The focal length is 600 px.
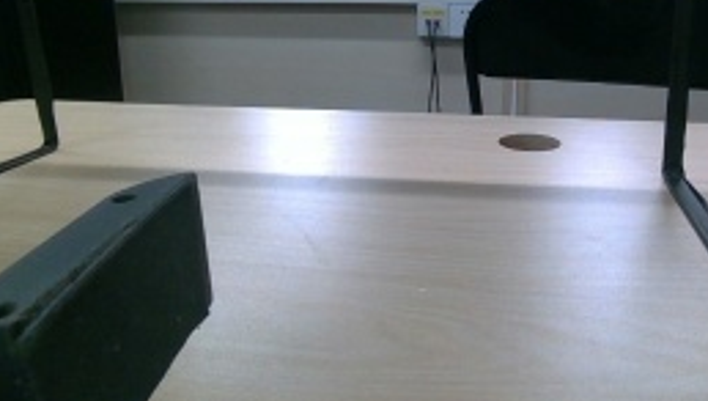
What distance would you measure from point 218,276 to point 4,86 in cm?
145.0

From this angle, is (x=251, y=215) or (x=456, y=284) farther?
(x=251, y=215)

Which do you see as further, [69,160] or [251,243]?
[69,160]

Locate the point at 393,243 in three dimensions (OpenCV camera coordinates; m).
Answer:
(0.022, 0.022, 0.312)

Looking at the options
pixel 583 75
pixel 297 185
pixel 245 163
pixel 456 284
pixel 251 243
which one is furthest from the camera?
pixel 583 75

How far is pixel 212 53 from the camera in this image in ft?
5.602

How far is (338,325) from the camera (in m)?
0.246

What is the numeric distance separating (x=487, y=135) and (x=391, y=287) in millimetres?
253

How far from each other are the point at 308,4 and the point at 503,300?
57.36 inches

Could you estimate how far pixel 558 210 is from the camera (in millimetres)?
338

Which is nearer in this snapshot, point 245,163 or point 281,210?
point 281,210

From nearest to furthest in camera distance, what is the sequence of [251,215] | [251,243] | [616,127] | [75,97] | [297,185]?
[251,243], [251,215], [297,185], [616,127], [75,97]

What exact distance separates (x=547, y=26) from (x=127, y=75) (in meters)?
1.342

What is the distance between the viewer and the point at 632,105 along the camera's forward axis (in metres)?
1.365

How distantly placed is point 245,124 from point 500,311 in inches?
14.22

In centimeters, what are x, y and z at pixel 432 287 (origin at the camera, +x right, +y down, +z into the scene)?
(3.6, 3.9, 26.8)

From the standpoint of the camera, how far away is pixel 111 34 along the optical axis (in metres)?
1.437

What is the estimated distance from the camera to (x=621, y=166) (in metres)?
0.403

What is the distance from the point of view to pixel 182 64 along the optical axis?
5.724 ft

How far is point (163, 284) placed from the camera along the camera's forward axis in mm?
83

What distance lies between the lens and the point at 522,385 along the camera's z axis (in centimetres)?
20.3

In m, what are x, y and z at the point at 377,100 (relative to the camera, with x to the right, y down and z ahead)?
(0.067, -0.275, 1.625)

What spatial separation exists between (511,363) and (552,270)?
0.244 ft
